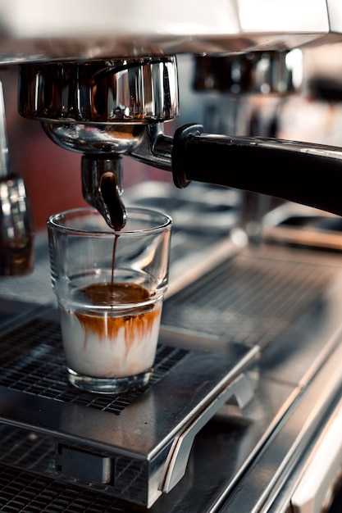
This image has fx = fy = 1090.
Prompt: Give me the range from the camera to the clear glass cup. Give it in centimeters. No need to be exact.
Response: 58 cm

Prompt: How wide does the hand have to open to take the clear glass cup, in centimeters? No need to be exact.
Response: 6 cm

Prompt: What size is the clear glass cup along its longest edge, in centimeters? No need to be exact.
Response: 10 cm

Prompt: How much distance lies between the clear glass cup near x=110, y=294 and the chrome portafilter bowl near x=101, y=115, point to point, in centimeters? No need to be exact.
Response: 11 cm

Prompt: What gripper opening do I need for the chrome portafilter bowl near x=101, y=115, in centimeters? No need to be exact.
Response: 8 cm

